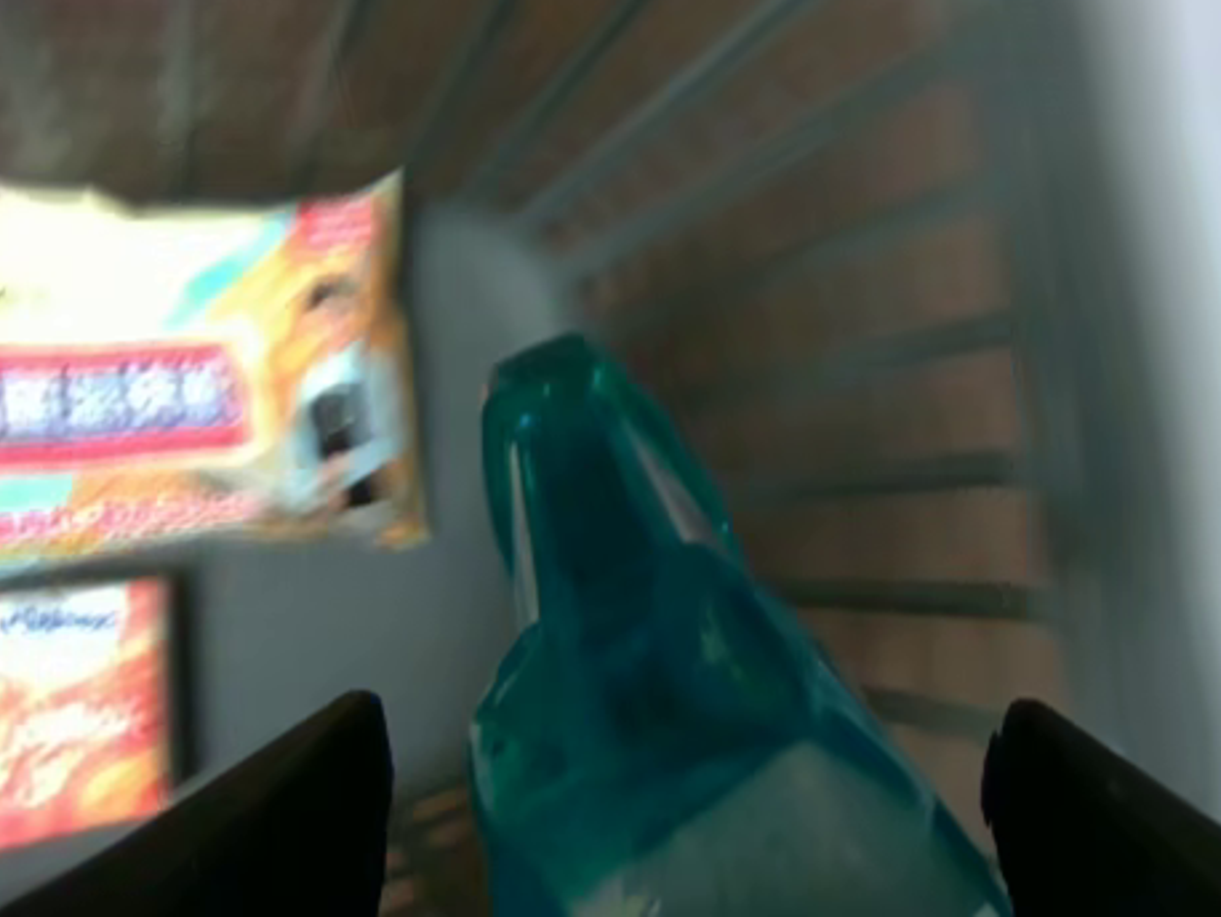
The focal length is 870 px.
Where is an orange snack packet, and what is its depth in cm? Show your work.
Location: (57, 651)
Endpoints: (59, 591), (63, 834)
Span in pixels = sqrt((63 - 59)^2 + (834 - 591)^2) = 243 px
Real span: about 7.3 cm
Depth = focal length * real span / span in pixels = 870 * 7.3 / 243 = 26.1 cm
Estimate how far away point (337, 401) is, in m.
0.299
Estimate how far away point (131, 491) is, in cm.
25.7
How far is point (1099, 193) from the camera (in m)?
0.198
